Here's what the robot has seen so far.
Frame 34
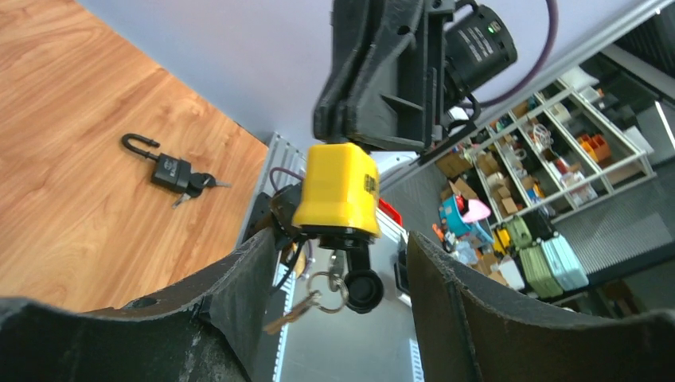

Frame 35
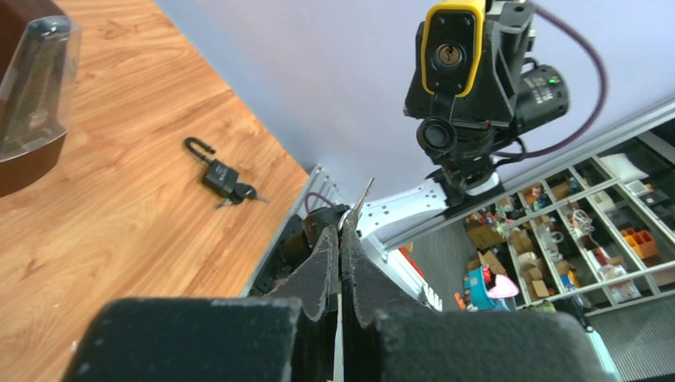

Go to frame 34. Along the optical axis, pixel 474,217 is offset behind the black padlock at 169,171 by 315.9 centimetres.
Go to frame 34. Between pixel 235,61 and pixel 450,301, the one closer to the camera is pixel 450,301.
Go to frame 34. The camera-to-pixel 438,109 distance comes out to 21.2 centimetres.
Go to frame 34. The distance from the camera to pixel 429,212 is 367.3 centimetres.
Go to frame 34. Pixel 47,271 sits 36.1 centimetres from the camera.
